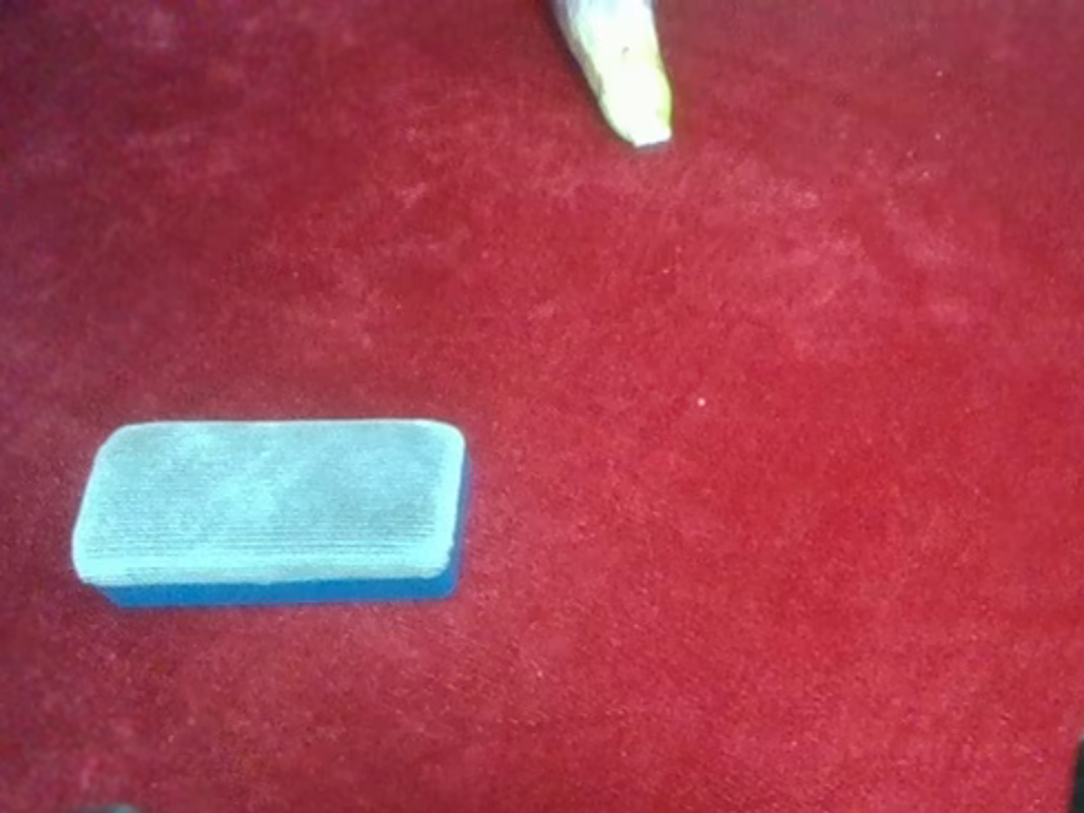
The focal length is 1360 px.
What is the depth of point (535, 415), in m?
0.430
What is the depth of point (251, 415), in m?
0.436
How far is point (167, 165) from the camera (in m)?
0.496
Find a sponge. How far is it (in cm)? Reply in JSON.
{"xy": [273, 510], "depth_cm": 39.0}
